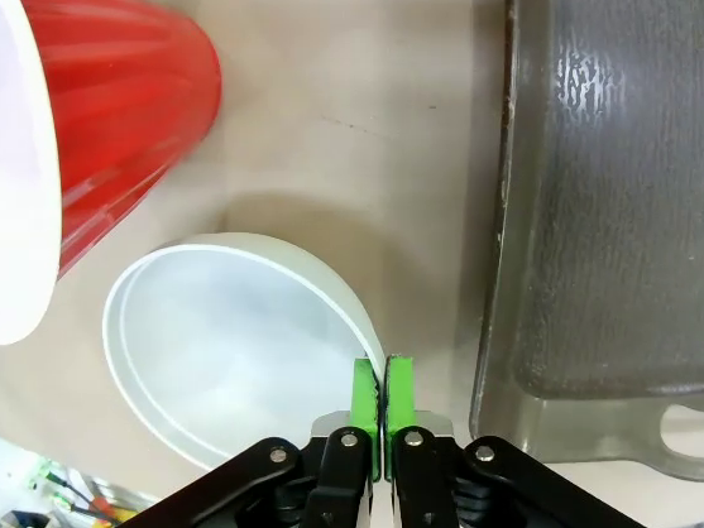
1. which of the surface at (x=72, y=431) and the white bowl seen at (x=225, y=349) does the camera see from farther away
the surface at (x=72, y=431)
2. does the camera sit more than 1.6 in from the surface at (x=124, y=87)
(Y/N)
Y
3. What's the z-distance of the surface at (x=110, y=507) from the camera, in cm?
58.4 cm
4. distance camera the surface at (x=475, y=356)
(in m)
0.191 m
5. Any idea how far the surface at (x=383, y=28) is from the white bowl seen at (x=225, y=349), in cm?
13.9 cm
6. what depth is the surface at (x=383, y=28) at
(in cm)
13.9 cm
